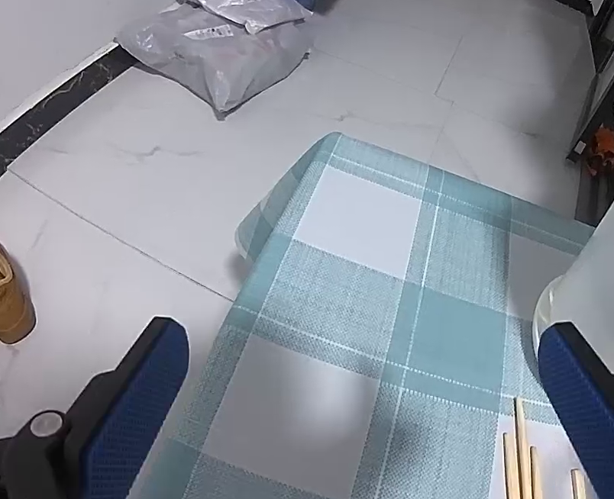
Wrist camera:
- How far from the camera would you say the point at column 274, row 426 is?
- Approx. 224mm.
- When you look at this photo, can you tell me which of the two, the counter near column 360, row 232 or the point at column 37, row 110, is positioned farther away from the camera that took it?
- The point at column 37, row 110.
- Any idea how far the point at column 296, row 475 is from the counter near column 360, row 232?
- Approx. 160mm.
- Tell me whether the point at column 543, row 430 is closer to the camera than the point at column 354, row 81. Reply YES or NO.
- YES.
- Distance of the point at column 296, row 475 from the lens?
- Approx. 210mm.
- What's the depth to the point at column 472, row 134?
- Approx. 1089mm.
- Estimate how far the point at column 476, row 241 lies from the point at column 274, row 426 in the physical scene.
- Approx. 191mm.
